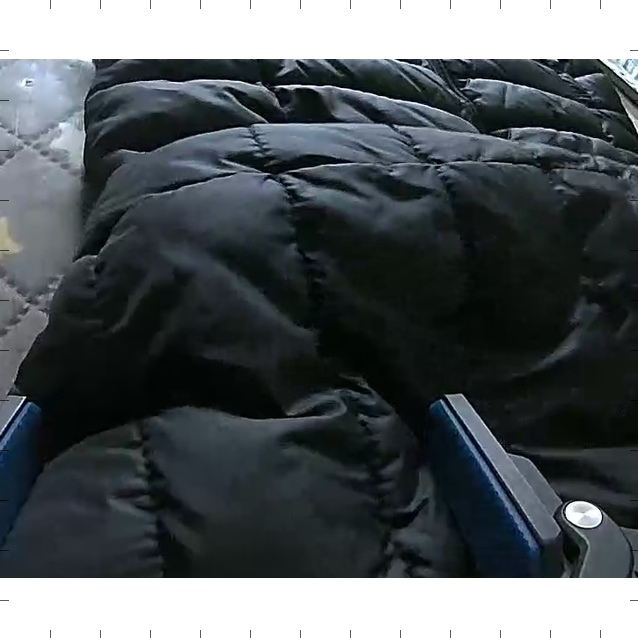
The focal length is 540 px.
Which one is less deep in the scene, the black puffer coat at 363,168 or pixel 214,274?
pixel 214,274
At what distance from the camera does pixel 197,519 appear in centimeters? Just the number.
8.5
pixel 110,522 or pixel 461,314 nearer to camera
pixel 110,522
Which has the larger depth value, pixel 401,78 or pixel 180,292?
pixel 401,78
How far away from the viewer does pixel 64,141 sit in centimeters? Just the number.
19.4
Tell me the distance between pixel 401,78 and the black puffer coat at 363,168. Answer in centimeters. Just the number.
13.0
